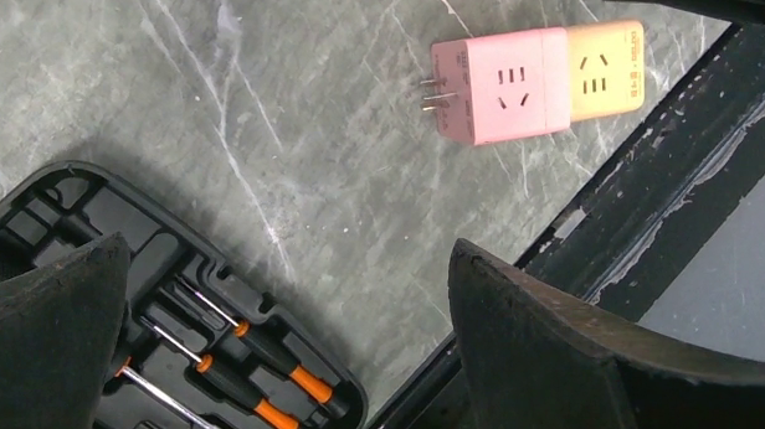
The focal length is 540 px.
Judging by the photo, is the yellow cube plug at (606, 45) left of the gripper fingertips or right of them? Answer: Right
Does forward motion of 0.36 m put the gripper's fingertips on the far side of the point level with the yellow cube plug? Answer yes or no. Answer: Yes
